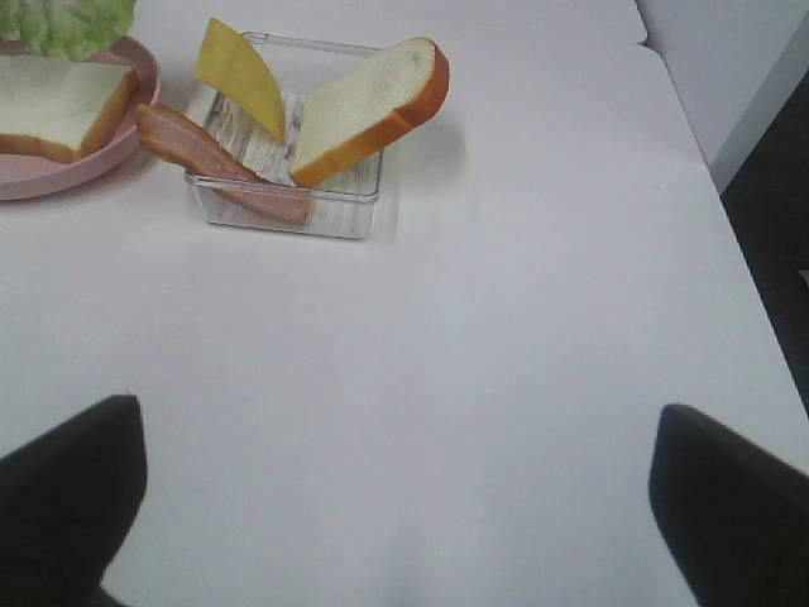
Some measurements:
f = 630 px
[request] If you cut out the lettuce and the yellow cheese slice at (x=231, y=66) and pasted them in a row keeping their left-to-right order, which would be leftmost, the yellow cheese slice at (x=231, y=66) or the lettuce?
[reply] the lettuce
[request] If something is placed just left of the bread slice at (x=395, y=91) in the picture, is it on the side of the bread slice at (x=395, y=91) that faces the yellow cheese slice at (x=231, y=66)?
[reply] yes
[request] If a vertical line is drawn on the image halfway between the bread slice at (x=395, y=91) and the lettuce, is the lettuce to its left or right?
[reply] left
